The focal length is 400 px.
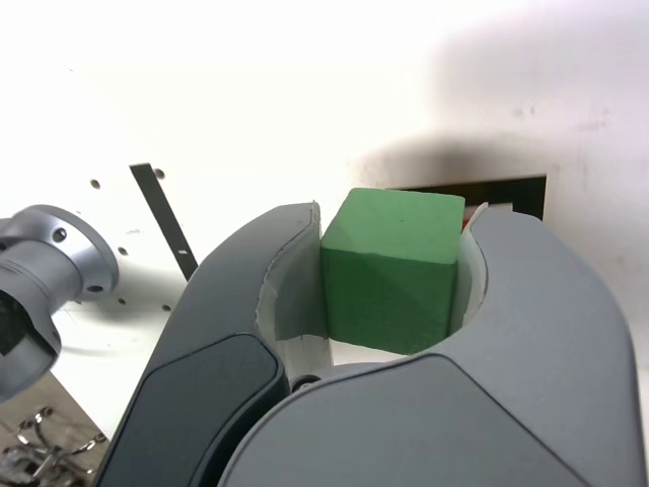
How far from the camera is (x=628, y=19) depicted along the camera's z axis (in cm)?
18.8

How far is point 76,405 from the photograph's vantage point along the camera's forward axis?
2193 mm

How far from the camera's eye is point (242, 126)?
263 mm

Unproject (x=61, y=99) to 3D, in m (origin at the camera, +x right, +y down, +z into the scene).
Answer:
(-0.187, -0.104, 0.282)

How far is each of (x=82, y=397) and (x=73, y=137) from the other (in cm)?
40.5

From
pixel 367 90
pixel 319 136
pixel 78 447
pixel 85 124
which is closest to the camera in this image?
pixel 367 90

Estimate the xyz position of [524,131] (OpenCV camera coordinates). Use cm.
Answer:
(11.7, -6.4, 22.5)

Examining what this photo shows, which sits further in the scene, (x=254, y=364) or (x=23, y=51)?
(x=23, y=51)

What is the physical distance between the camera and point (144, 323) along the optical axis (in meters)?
0.41

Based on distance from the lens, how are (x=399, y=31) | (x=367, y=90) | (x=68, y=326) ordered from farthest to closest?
(x=68, y=326) > (x=367, y=90) > (x=399, y=31)

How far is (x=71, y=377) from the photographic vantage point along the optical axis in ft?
1.69

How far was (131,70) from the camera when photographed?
0.846 ft

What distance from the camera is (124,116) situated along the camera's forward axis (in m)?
0.28

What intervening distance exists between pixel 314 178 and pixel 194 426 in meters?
0.22

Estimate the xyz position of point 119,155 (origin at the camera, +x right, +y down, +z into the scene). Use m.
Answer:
(-0.153, -0.067, 0.298)

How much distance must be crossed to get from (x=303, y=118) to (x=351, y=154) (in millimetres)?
38

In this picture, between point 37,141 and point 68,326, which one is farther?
point 68,326

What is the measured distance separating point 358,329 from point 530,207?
180 mm

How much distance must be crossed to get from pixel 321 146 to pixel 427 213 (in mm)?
149

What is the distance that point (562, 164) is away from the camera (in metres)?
0.23

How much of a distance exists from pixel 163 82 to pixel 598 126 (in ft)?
0.86

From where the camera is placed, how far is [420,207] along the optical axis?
0.415ft
